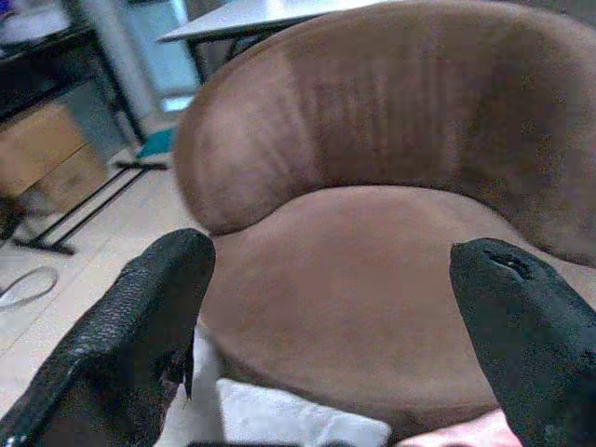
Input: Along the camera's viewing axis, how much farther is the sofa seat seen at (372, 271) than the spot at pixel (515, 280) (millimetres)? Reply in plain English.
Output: About 585 mm.
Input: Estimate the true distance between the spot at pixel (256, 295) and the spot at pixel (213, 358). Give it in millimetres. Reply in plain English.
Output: Around 133 mm, point to point.
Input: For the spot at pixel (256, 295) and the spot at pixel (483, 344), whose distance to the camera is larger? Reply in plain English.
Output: I think the spot at pixel (256, 295).
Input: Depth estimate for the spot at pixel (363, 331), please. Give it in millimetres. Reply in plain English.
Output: 587 mm from the camera.
